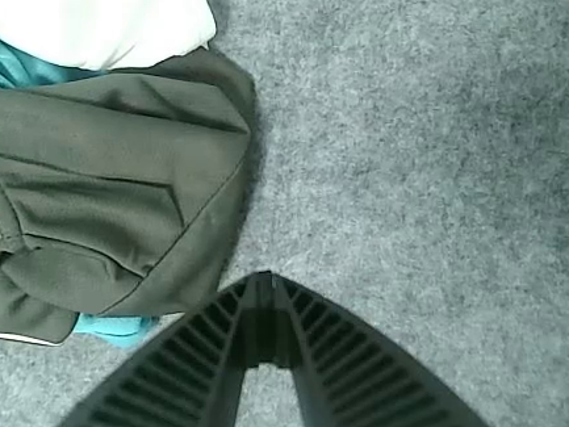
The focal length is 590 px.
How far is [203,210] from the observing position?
234 millimetres

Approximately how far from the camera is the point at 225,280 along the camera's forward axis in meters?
0.26

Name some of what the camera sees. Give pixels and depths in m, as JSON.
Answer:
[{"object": "crumpled dark shirt", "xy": [75, 200], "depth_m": 0.215}]

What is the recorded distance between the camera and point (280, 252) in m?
0.25

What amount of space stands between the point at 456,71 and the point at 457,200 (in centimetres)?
5.3

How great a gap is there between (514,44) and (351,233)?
0.10m

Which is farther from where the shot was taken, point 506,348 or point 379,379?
point 506,348

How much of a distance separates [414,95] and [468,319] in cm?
9.4

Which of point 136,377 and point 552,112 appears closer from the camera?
point 136,377

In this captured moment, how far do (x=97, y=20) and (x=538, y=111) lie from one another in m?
0.17

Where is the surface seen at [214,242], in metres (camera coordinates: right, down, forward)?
(-0.028, 0.011, 0.239)

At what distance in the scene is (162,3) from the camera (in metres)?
0.23

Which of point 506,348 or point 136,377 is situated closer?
point 136,377

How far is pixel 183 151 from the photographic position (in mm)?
226

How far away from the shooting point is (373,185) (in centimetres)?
24.3

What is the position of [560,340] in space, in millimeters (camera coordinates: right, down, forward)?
(109, 50, 234)

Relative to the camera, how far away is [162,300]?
235mm

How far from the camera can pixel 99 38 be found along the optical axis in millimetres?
222
